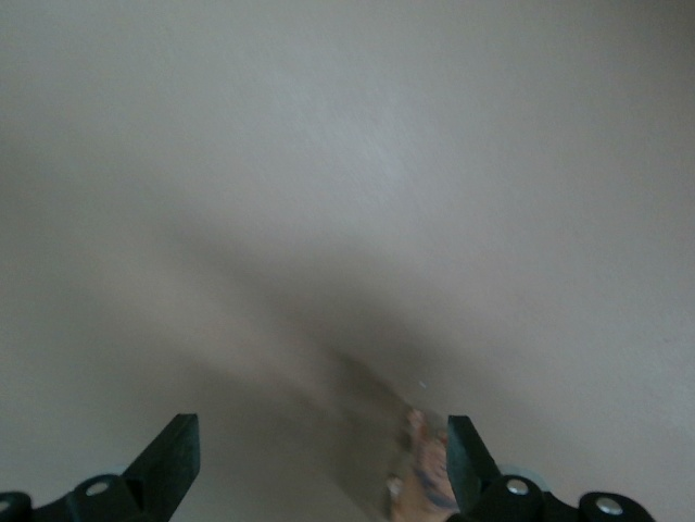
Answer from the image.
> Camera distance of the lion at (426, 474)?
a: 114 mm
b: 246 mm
b: 246 mm
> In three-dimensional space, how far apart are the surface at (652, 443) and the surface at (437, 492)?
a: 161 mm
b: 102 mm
a: 161 mm
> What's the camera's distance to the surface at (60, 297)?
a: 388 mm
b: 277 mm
b: 277 mm
